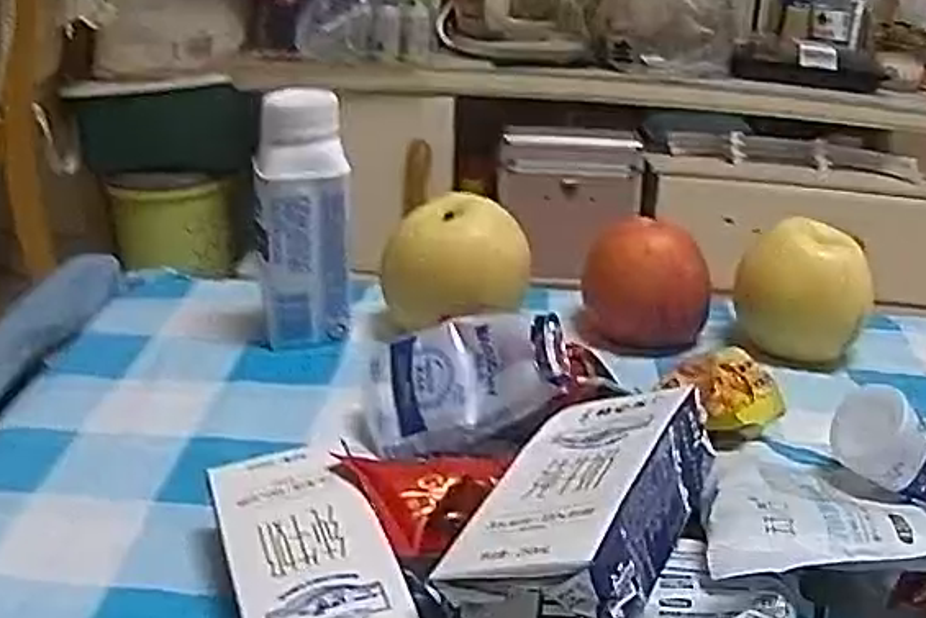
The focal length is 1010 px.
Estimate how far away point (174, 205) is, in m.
1.576
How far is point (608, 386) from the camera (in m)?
0.461
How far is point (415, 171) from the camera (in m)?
1.500
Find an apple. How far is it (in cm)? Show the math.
Pixel: (800, 286)
Edge pixels: (739, 261), (861, 322)
Apparent size = sqrt((861 - 739)**2 + (322 - 261)**2) = 136 px
Physical size ~ 7.6 cm
Distance from the camera = focal length * physical size / apparent size = 1010 * 7.6 / 136 = 56.4 cm
